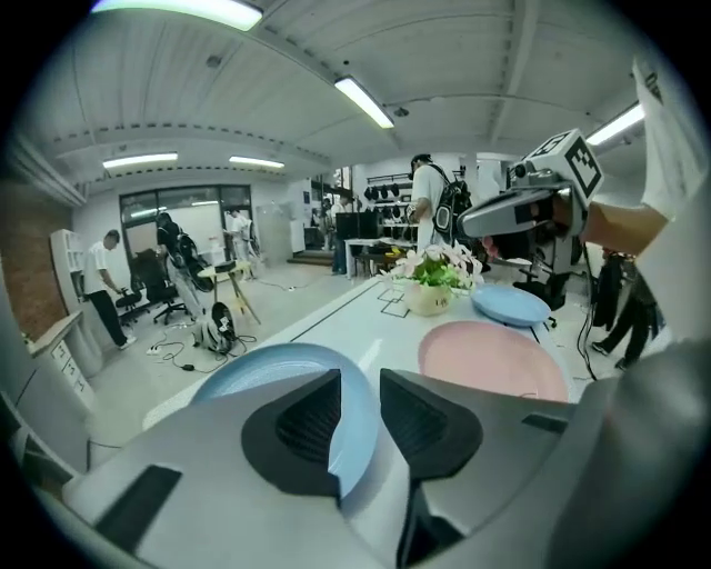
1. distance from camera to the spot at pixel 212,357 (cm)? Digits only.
123.7
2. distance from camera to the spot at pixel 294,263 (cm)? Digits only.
497.7
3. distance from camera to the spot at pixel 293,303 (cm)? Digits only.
238.5
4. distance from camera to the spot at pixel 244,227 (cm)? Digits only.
314.0
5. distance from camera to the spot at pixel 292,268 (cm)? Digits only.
448.0
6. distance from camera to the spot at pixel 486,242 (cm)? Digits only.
18.8
